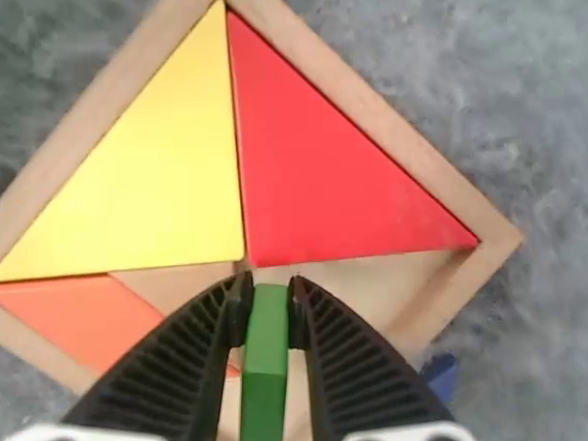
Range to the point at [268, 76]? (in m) Approx. 0.127 metres
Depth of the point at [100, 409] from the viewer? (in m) Approx. 0.081 metres
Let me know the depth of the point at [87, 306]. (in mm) Approx. 135 millimetres
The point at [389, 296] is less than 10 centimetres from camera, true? No
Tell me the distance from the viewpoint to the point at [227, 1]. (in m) Approx. 0.122 metres
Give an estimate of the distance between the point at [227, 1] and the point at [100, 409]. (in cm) Approx. 10.0 centimetres
